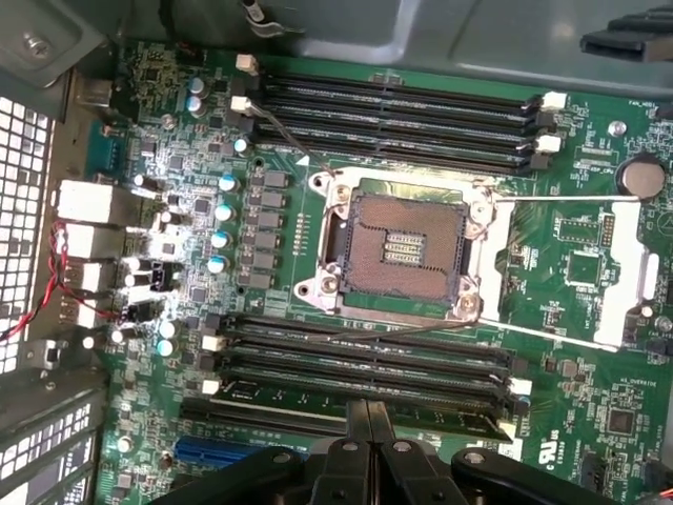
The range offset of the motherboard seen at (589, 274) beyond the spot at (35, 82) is 4.3 cm.
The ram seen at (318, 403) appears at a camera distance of 19.6 cm.
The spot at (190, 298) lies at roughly 21.8 cm from the camera.
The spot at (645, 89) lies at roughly 20.2 cm from the camera.
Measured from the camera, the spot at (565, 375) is 20.9 cm away.
